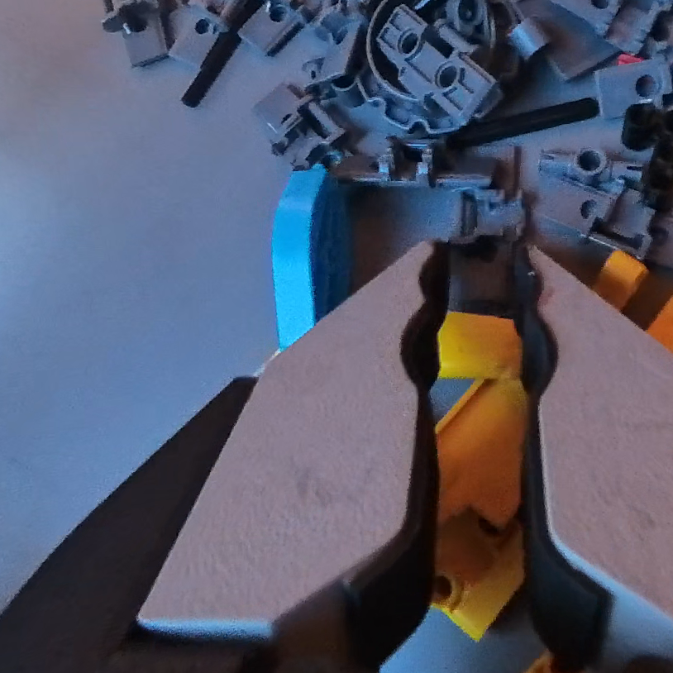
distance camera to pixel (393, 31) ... 0.153 metres.
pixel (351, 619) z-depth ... 0.070 metres.
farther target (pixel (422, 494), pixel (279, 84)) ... Pixel (279, 84).
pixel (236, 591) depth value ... 0.072 metres.
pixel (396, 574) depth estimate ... 0.071 metres.
